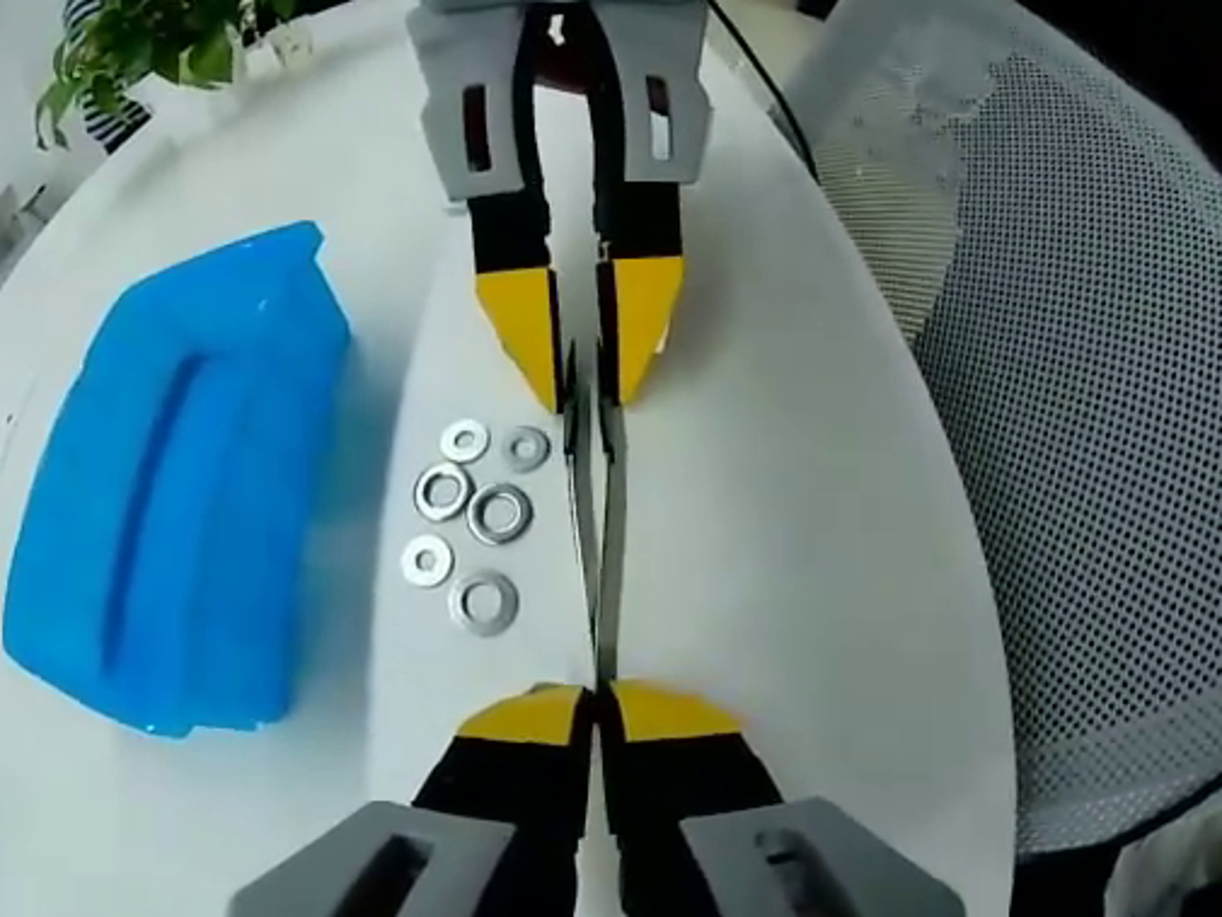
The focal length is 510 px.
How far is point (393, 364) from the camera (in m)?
0.181
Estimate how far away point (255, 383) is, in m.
0.121
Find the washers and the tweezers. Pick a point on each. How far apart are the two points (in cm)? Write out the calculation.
Washers: at (475, 518), depth ≈ 14.7 cm
Tweezers: at (613, 521), depth ≈ 14.7 cm
Offset across the image ≈ 4.0 cm
Depth offset = 14.7 - 14.7 = 0.0 cm
Distance = √(offset across the image² + depth offset²) = √(4.0² + 0.0²) = 4.0 cm
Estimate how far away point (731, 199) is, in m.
0.224
